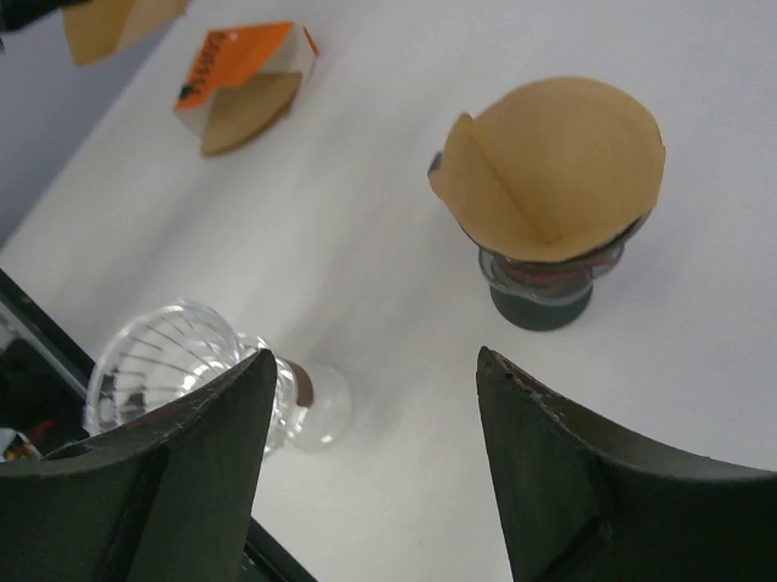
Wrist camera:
The approach-axis offset between the TCP and the dark dripper @ (543, 291) is 11.9cm.
With respect to the fingers, the dark dripper @ (543, 291) is located on the right.
